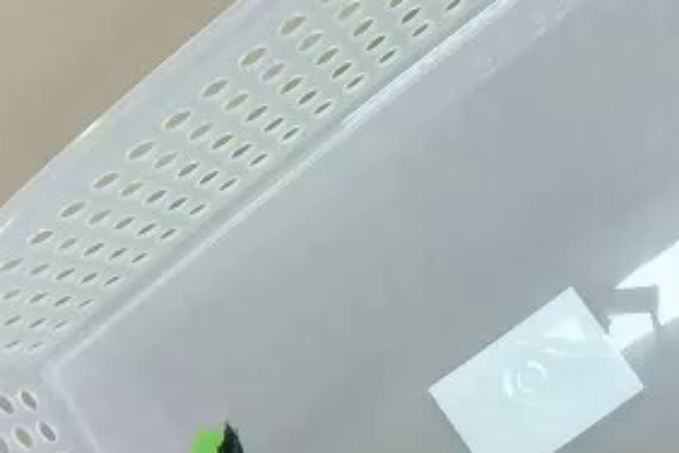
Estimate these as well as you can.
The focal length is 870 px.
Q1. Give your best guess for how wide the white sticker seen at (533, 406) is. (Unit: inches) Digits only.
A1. 1.4

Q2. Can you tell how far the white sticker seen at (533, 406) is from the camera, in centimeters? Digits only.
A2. 23.8

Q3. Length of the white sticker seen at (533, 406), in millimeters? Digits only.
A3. 50

